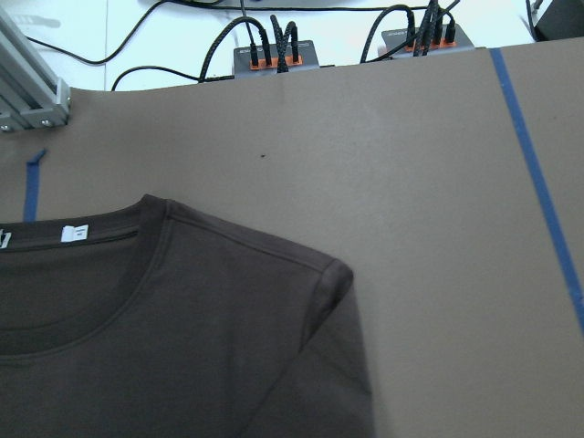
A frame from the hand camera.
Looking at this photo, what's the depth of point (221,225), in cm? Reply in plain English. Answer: The distance from the camera to point (221,225) is 32.5 cm.
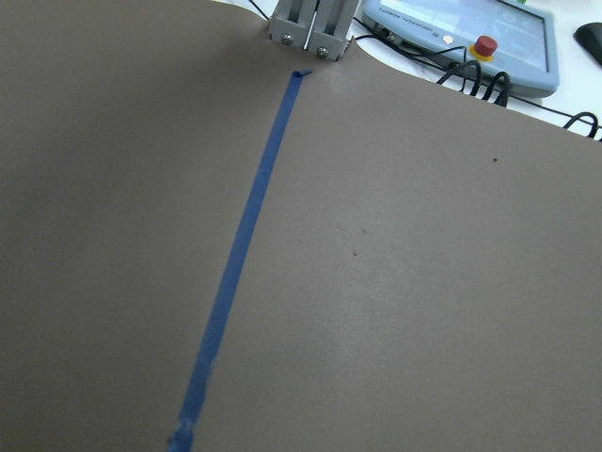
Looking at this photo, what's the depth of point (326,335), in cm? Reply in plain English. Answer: The distance from the camera to point (326,335) is 25.7 cm.
